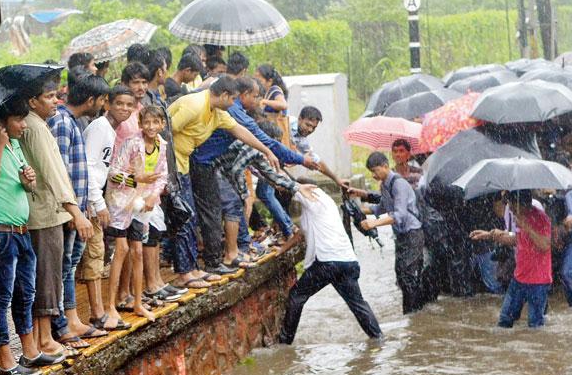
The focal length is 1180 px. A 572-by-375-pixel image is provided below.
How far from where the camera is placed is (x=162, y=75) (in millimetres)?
8900

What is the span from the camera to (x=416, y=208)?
10.6m

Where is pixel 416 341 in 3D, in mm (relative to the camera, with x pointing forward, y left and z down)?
(10270, -1135, 1340)

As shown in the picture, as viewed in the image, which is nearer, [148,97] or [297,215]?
[148,97]

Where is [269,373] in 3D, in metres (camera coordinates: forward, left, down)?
(9.24, 0.13, 1.46)

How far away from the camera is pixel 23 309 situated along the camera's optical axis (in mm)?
6032

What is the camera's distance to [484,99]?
36.6 ft

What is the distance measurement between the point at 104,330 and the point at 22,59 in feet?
54.8

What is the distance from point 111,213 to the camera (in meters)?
7.28

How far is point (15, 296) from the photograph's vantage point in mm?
6035

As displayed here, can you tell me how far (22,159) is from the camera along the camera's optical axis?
6.05m

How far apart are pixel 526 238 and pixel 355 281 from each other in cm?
142

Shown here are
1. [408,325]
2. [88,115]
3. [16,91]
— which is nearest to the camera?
[16,91]

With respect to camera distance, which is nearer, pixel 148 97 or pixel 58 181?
pixel 58 181

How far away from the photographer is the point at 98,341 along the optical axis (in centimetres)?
683

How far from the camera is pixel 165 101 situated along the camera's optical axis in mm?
9134

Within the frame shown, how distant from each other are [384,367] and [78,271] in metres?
2.54

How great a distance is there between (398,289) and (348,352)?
2.98 metres

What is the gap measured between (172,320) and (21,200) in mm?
2078

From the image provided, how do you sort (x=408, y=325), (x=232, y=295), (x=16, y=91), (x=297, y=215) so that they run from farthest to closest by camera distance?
(x=297, y=215)
(x=408, y=325)
(x=232, y=295)
(x=16, y=91)

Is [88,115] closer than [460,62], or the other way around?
[88,115]

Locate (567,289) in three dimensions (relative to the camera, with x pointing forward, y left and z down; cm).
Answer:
(1099, -261, 95)

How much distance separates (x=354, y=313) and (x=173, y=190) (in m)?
2.43
